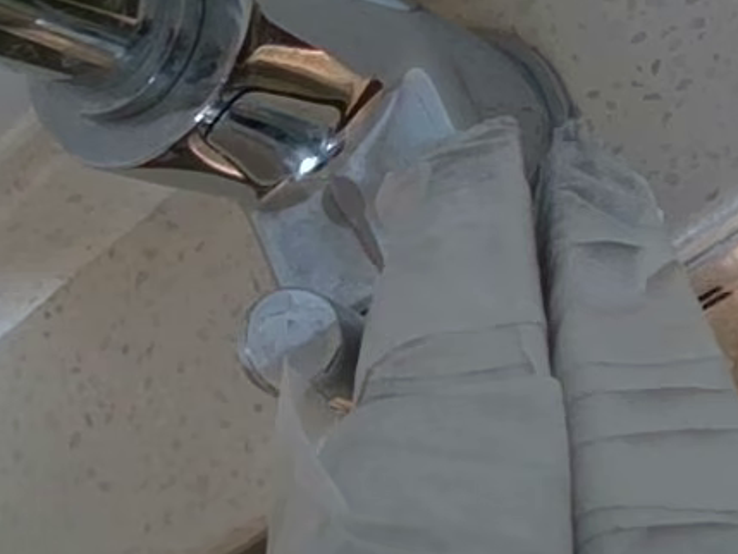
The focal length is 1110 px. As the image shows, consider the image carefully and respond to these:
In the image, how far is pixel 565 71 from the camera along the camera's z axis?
0.825ft

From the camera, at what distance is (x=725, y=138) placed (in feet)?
0.754

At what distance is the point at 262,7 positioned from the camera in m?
0.168

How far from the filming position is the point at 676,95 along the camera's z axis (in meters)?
0.237

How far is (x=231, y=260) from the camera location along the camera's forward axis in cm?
29.9

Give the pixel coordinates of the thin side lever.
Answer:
[288,336]
